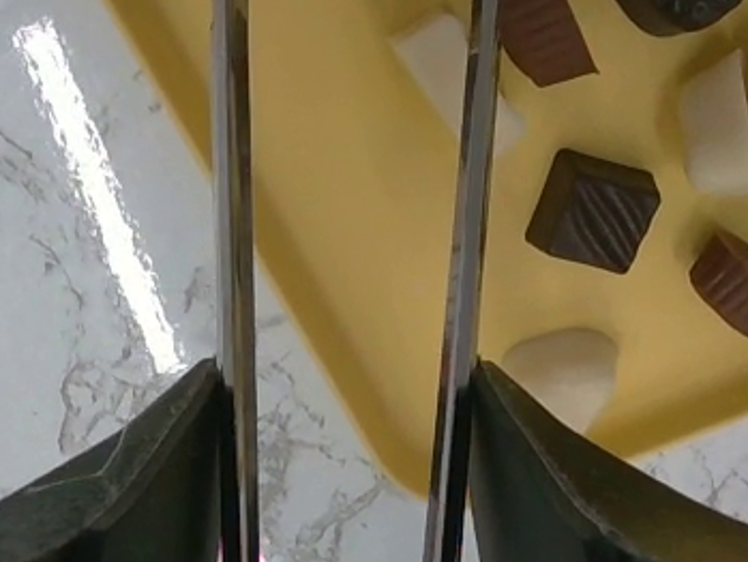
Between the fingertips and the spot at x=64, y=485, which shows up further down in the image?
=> the spot at x=64, y=485
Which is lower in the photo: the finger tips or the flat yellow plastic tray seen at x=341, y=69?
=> the finger tips
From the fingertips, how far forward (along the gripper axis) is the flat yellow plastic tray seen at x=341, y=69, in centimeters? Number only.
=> 9.2
